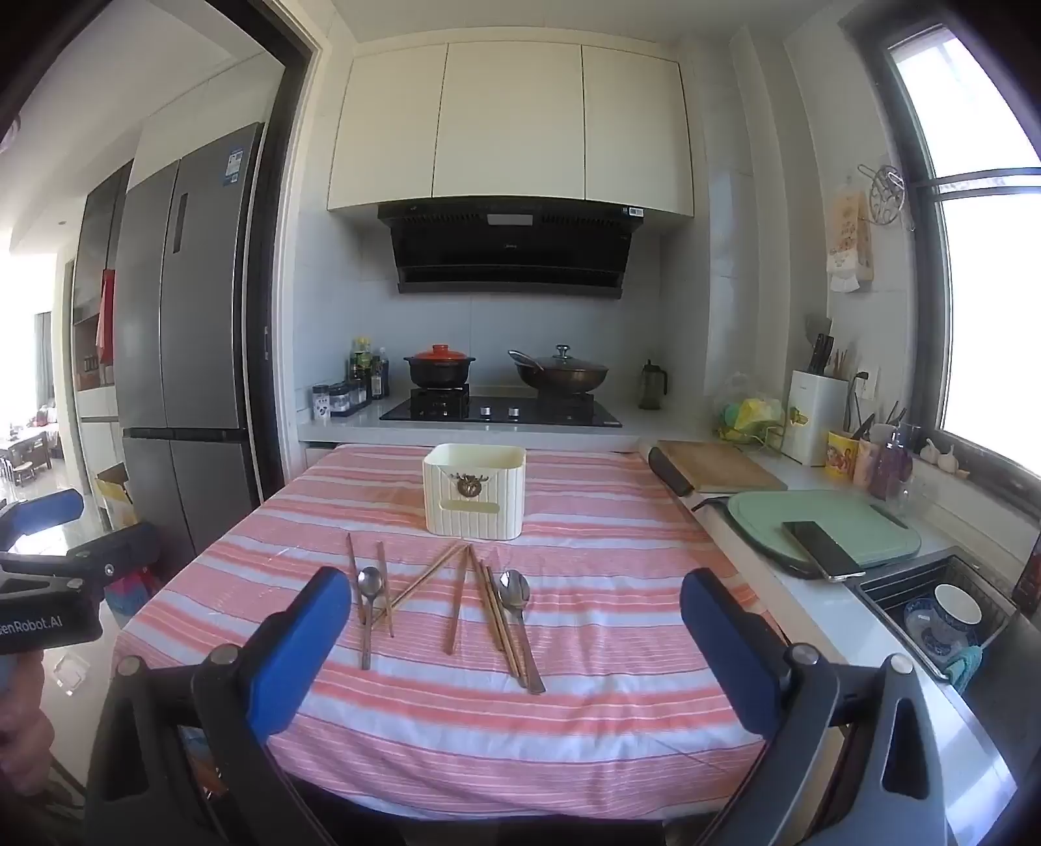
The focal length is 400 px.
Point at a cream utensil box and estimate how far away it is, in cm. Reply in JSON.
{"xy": [472, 483], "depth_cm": 61.9}
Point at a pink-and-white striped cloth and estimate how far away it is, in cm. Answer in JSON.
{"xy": [630, 733], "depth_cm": 28.9}
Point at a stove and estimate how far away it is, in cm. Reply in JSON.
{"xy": [446, 403], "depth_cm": 134.1}
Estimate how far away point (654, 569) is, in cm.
56.2
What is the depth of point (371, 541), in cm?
61.5
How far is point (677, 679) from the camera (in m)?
0.349
